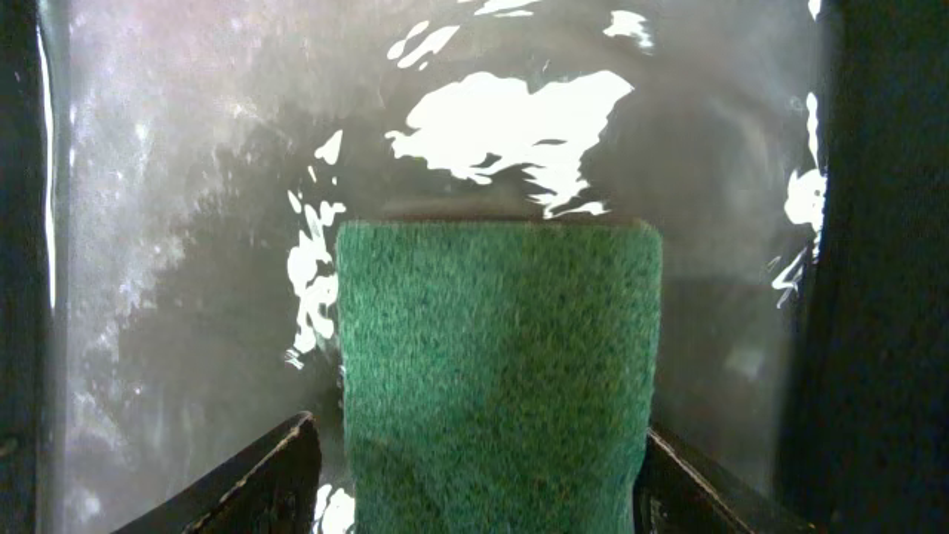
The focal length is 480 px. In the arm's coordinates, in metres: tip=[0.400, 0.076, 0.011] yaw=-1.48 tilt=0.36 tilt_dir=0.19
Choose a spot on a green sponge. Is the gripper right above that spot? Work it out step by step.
Green sponge: at (498, 312)
Going straight down, the gripper lands at: (469, 441)
Error right in the picture ≈ 0.006 m
Error up in the picture ≈ 0.028 m
Picture right, in the arm's axes = (cos(yaw), sin(yaw)) = (cos(-1.48), sin(-1.48)) = (0.091, -0.996)
Picture up, in the arm's axes = (-sin(yaw), cos(yaw)) = (0.996, 0.091)
Move = error right × picture right + error up × picture up = 0.006 × (0.091, -0.996) + 0.028 × (0.996, 0.091) = (0.028, -0.003) m
New position = tip + move = (0.400, 0.076) + (0.028, -0.003) = (0.428, 0.073) m
Length of the move = √(0.028² + (-0.003)²) = 0.028 m
Lined up (within 0.02 m)? 0.028 ≥ 0.02, so no
